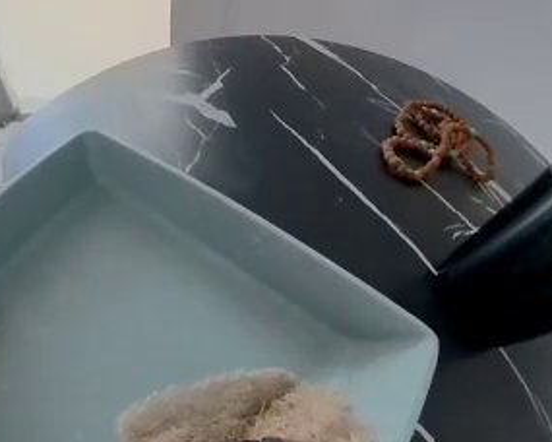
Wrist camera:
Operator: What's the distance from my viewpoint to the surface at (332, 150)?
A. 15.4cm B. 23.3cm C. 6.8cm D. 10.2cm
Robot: B
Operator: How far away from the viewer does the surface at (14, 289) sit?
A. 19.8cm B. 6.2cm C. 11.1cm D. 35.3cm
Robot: C
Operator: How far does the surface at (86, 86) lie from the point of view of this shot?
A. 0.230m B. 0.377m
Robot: A
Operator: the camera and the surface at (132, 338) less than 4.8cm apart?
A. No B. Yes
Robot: A
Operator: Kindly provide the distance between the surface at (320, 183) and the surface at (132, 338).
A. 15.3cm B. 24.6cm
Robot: A
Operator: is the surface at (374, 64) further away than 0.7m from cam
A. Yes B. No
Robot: B
